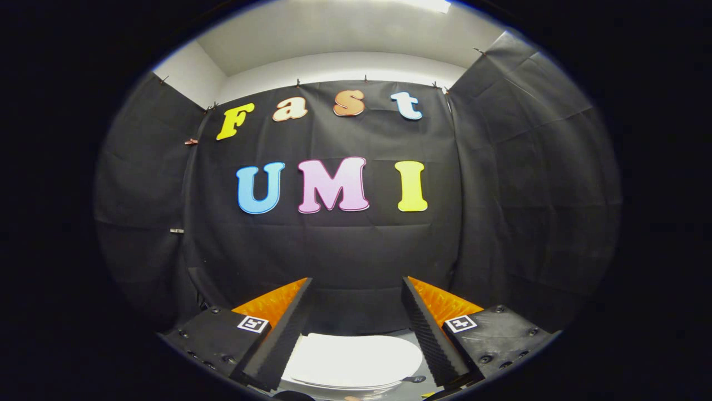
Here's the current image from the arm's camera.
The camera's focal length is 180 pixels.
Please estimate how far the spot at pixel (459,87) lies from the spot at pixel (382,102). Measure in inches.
28.1

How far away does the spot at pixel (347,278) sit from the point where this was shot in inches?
34.3

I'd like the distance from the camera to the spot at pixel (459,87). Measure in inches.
39.6

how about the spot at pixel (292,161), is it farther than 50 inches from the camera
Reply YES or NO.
NO

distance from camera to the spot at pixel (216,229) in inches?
33.4

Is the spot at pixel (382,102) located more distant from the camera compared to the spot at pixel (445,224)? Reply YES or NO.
YES

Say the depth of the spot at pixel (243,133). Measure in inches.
38.3

